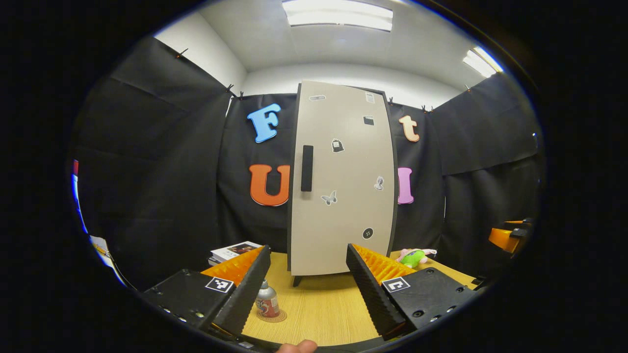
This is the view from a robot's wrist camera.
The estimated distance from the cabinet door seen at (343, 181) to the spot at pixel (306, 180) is 12 cm.
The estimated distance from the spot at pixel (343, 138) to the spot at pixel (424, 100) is 178 cm.
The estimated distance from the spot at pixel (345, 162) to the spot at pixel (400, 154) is 75 cm.
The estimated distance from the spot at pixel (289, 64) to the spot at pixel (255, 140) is 154 cm.
